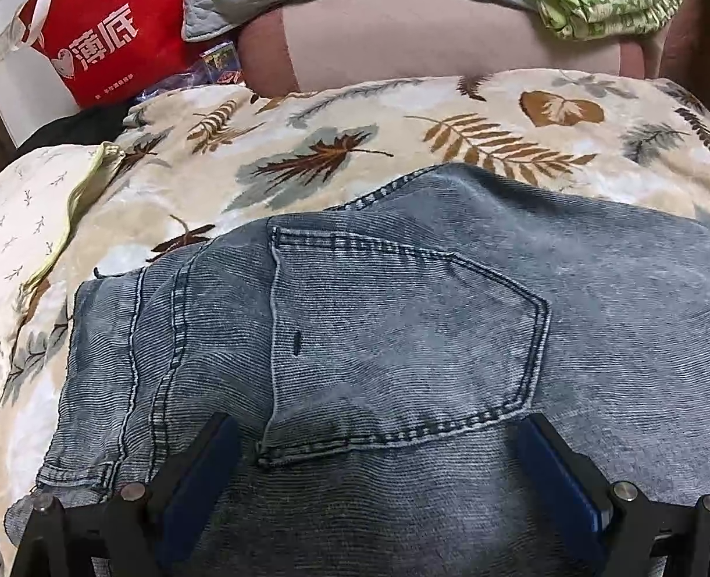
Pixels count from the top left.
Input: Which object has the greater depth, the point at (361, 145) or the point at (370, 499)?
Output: point at (361, 145)
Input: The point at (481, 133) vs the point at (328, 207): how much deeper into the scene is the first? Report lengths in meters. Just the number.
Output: 0.083
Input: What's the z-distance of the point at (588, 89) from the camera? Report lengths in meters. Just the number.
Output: 0.398
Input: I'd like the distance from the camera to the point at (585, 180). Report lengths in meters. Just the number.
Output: 0.234
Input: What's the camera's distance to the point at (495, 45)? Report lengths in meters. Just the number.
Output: 0.467
